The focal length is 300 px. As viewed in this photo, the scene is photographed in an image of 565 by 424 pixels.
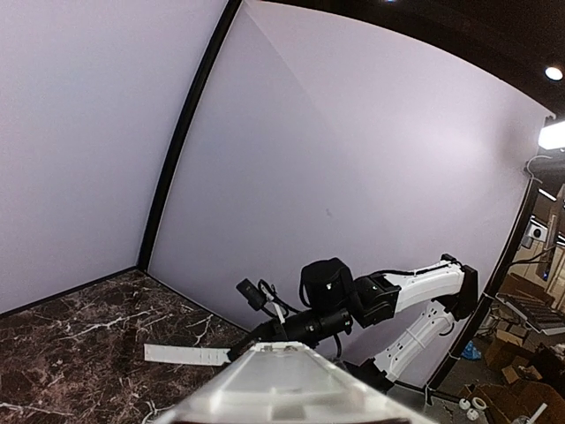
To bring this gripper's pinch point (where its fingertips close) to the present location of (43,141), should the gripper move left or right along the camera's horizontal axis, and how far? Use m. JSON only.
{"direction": "left", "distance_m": 0.461}

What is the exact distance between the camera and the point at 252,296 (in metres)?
0.47

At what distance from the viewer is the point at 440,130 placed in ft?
2.27

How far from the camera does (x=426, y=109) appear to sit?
0.69 metres

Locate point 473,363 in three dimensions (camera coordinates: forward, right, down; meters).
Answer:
(2.623, 2.245, 1.697)

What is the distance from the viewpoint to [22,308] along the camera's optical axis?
49.2 centimetres

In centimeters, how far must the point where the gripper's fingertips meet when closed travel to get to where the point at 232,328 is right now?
76.9

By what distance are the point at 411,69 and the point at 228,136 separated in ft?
1.82

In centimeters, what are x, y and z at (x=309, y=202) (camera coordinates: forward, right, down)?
(81.0, 9.2, -2.8)

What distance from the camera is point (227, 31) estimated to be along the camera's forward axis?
83.0 centimetres

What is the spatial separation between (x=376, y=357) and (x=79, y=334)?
64.8cm

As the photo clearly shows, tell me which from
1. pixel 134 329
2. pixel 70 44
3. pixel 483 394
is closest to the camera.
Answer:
pixel 70 44

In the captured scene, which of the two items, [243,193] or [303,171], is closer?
[303,171]

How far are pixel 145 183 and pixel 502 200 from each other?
1.02 metres

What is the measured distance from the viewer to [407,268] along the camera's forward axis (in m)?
0.75

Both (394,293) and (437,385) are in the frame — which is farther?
(437,385)

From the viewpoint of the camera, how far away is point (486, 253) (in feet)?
2.23

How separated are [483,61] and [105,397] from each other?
344.0 cm

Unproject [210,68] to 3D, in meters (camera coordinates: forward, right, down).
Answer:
(0.854, -0.200, -0.448)

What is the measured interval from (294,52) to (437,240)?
0.65 meters

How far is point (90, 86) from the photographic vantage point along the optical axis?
1.711 ft

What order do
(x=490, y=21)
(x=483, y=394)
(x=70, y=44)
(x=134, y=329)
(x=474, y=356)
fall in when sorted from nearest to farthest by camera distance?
(x=70, y=44)
(x=134, y=329)
(x=483, y=394)
(x=490, y=21)
(x=474, y=356)

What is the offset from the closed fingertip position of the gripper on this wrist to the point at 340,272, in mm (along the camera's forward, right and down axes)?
(343, 94, 33)

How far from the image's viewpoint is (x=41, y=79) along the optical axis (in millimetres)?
405

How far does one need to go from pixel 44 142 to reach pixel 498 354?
4.06 meters

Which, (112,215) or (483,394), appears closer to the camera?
(112,215)

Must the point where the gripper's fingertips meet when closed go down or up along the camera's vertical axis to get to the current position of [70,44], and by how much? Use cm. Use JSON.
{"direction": "up", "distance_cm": 37.7}
